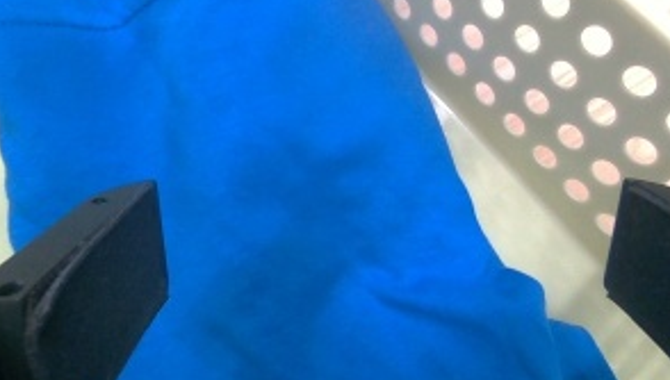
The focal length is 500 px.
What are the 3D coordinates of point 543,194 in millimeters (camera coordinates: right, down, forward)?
(76, 2, 179)

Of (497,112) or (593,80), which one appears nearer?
(593,80)

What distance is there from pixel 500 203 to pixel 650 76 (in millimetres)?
72

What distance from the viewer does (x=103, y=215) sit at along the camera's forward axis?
0.257 feet

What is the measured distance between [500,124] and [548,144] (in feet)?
0.063

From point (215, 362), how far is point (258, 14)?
10.9cm

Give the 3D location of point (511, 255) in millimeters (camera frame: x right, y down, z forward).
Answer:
(63, 23, 177)

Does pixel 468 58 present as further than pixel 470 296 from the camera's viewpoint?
Yes

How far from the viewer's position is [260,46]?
159 millimetres

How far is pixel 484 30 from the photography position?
15.8 centimetres

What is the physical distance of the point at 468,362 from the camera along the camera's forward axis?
0.470 feet

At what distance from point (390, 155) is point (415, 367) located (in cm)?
6.6

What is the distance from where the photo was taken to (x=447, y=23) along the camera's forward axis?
0.169m

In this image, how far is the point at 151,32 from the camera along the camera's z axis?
0.554 ft

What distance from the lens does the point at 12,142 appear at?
6.01 inches

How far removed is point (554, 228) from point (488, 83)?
0.059 metres

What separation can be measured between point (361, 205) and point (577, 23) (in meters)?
0.081

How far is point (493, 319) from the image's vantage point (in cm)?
14.5

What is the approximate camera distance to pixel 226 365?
13.4 centimetres

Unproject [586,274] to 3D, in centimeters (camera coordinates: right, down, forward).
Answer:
(9.0, 3.0, 17.8)
